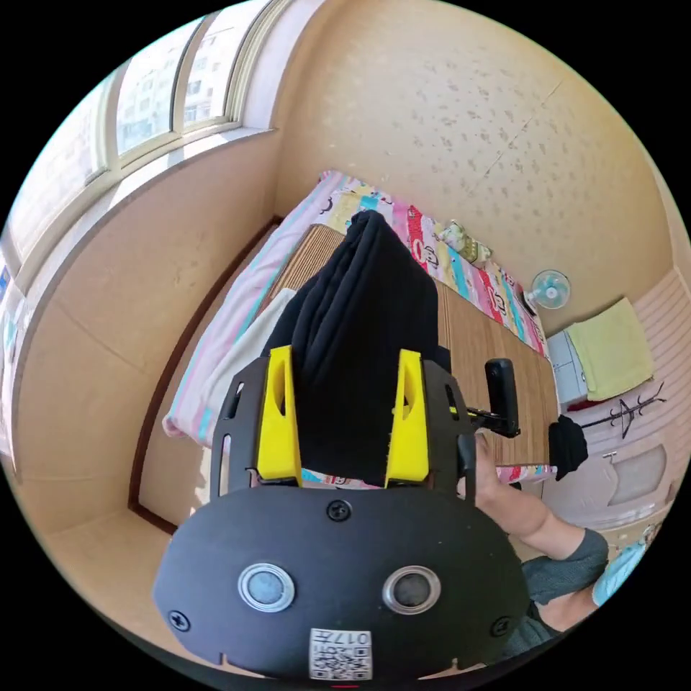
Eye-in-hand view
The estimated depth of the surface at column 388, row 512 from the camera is 5 centimeters.
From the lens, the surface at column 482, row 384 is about 86 centimeters away.
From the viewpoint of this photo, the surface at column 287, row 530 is 4 centimeters away.
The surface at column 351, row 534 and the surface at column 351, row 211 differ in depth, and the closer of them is the surface at column 351, row 534.
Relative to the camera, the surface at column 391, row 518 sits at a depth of 4 centimeters.
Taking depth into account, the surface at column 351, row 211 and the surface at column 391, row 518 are 127 centimeters apart.
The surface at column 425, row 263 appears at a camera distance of 104 centimeters.
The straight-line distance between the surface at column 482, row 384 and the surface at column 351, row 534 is 105 centimeters.
